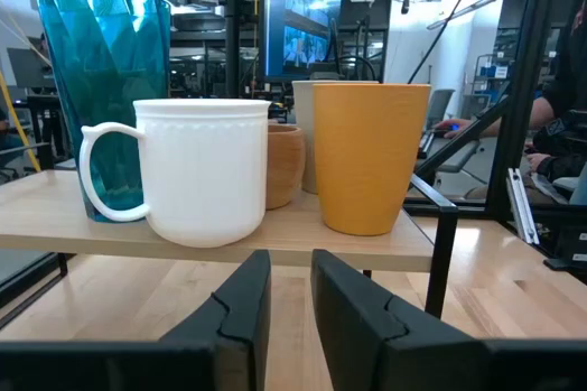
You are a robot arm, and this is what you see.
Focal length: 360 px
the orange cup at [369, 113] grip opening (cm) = 6.5
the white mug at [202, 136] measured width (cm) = 11.2
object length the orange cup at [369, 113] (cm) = 9.8
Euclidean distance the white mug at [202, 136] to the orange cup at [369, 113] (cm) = 10.0
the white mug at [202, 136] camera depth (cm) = 19.7
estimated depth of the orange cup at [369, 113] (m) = 0.216
